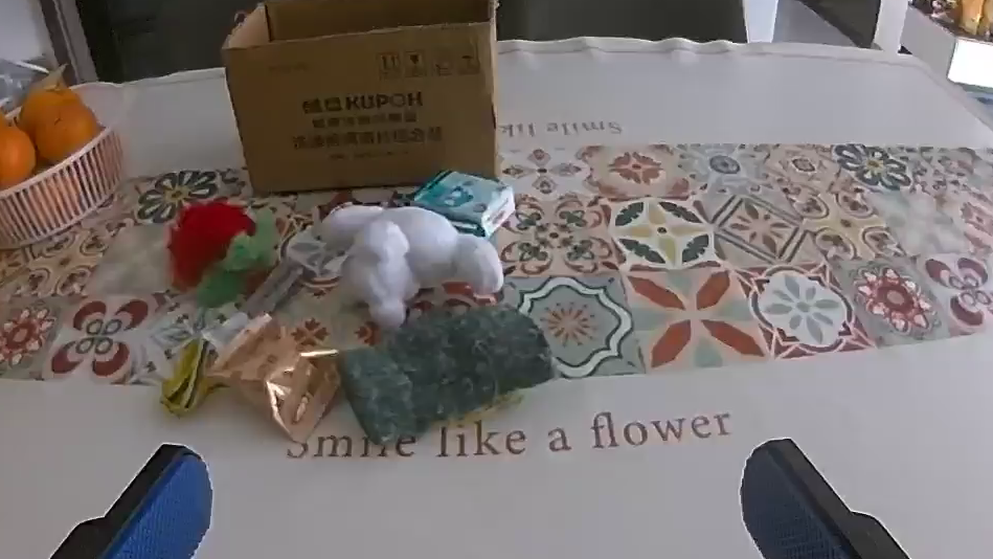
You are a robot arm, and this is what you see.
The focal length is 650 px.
How long is the dark green sponge cloth seen at (444, 364) in actual size, in millimetres? Just the number.
124
Please identify which of the white plush toy seen at (398, 251) and the cardboard box seen at (351, 90) is nearest the camera.
white plush toy
i need the depth for the gold wrapper seen at (264, 364)
Report lengths in millimetres. Just the number.
387
